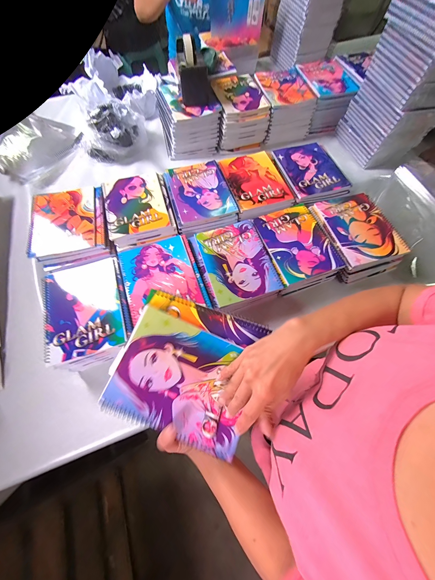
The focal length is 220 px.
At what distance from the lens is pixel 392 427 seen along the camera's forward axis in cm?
17.8

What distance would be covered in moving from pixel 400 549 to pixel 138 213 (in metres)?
0.622

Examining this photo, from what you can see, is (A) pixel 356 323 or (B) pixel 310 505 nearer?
(B) pixel 310 505

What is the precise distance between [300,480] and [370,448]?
0.240ft

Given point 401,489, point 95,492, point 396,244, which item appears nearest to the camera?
point 401,489

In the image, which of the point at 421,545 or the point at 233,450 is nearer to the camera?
the point at 421,545

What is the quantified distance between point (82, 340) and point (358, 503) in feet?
1.479

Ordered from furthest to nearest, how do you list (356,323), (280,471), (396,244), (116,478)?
1. (116,478)
2. (396,244)
3. (356,323)
4. (280,471)

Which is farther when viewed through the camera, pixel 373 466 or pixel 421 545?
pixel 373 466

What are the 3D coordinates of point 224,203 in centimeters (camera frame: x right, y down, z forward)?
(1.8, -22.0, 56.2)

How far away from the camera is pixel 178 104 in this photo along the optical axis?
66.5cm

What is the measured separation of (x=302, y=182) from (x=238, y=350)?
1.642 feet

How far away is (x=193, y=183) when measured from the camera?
592 mm

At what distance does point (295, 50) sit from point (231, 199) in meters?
0.768

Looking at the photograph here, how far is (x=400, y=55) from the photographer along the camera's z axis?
1.784 feet

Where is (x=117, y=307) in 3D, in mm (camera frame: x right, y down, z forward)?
(-205, 36, 452)

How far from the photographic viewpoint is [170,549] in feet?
3.177

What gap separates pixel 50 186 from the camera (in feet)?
2.257

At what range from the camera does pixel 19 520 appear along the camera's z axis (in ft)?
1.978

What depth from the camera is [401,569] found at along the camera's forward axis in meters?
0.132

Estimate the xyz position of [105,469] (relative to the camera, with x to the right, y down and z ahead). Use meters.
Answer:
(-0.449, 0.722, 0.889)

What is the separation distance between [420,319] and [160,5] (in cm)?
129.8

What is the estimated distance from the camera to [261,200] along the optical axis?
0.569 metres
